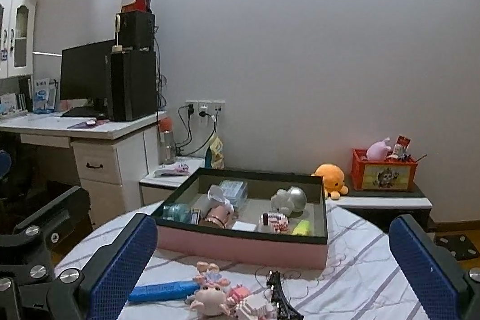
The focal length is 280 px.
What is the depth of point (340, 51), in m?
1.392
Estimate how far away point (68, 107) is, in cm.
163.7
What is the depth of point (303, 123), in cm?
150.5
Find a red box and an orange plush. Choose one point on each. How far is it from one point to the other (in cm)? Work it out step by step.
Red box: pixel (370, 176), depth: about 131.0 cm
Orange plush: pixel (333, 178), depth: about 125.0 cm
Difference in the image plane: about 20.7 cm
Depth difference = 131.0 - 125.0 = 6.0 cm
Straight-line distance = sqrt(difference in the image plane^2 + depth difference^2) = sqrt(20.7^2 + 6.0^2) = 21.6 cm
